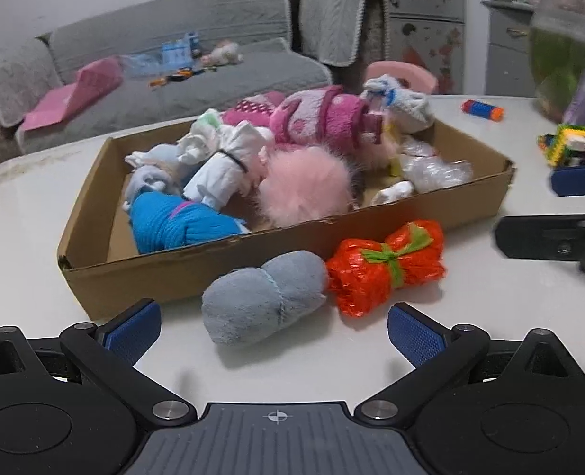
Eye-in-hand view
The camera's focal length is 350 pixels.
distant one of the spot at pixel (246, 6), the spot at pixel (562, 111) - The spot at pixel (246, 6)
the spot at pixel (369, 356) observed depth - 0.18m
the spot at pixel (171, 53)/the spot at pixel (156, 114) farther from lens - The spot at pixel (171, 53)
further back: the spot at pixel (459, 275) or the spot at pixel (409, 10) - The spot at pixel (409, 10)
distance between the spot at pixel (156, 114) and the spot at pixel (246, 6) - 0.76m
